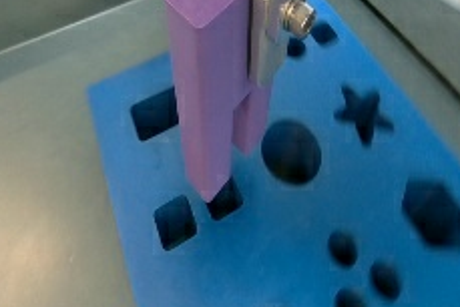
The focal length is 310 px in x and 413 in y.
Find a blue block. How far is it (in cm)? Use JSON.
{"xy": [380, 255], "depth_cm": 19.1}
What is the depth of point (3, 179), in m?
0.264
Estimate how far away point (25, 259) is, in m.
0.232
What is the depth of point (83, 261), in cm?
23.3
